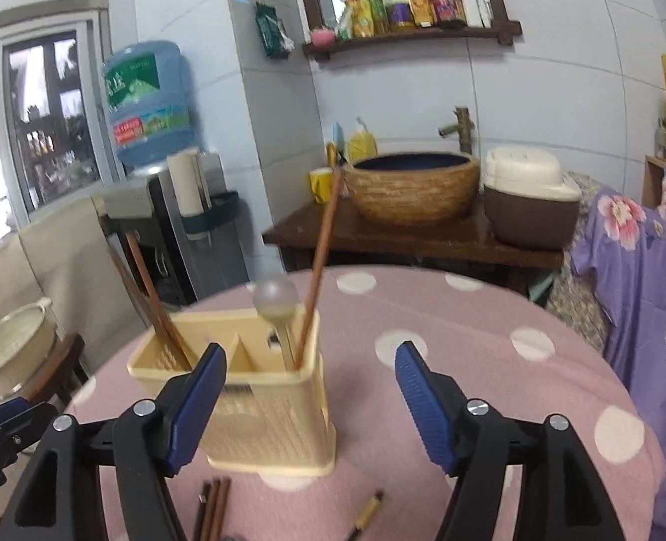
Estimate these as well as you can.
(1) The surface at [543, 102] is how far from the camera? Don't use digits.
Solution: Seven hundred sixteen millimetres.
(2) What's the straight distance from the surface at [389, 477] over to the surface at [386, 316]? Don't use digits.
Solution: Two hundred fifty-five millimetres.
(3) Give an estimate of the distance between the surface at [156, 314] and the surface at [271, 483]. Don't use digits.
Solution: One hundred ninety-five millimetres.
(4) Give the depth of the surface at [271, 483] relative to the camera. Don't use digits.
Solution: Two hundred forty-two millimetres.
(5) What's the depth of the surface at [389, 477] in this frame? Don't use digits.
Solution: Two hundred thirty-six millimetres.
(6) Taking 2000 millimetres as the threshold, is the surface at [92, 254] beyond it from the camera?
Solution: No.
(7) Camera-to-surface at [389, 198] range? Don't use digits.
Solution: Six hundred ninety-five millimetres.
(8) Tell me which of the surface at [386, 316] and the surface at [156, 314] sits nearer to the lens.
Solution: The surface at [156, 314].
